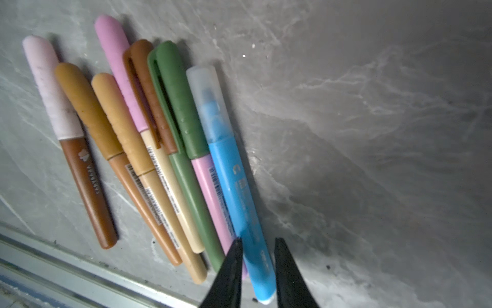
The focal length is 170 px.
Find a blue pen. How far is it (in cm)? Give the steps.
Pixel: (202, 75)
Endpoints: (221, 187), (246, 180)
Span in pixels = sqrt((246 - 221)^2 + (187 - 180)^2) = 26 px
Actual span ≈ 1.4 cm
Distance from the camera = focal length * actual span / span in pixels = 170 * 1.4 / 26 = 9.2 cm
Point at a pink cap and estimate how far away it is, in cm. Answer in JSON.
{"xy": [113, 40], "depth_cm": 9.1}
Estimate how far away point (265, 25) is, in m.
0.086
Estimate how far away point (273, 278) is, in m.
0.100
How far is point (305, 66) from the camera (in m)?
0.086
